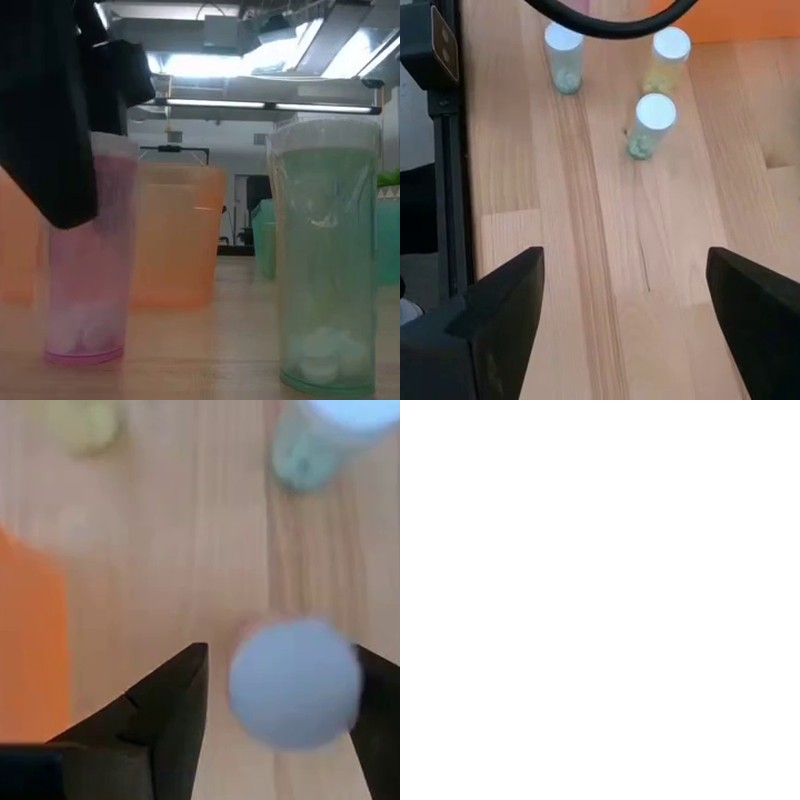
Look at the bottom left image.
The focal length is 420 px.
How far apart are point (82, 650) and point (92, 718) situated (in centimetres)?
8.2

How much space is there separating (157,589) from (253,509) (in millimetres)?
43

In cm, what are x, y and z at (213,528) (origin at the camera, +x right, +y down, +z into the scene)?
(0.5, -2.5, 14.6)

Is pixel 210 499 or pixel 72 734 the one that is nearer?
pixel 72 734

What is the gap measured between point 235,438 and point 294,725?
0.335 feet

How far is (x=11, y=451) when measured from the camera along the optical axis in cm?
14.9

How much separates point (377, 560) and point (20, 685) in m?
0.131

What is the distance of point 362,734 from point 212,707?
0.065 m

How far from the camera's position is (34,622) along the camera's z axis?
0.149 metres

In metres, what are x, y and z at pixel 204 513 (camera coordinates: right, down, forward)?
(0.002, -0.030, 0.146)

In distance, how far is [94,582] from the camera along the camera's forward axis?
0.486 feet

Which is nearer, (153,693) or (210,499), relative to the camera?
(153,693)

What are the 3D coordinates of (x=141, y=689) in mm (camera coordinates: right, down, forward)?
(-11, 17, 81)

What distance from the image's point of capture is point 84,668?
149 mm

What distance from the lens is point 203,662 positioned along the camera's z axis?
0.319 ft

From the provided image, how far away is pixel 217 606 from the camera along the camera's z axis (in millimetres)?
146

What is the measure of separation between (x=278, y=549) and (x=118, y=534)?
56 mm

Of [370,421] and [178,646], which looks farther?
[178,646]

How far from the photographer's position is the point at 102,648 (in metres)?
0.148

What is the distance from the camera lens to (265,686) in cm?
8.6

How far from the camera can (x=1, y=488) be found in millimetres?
150
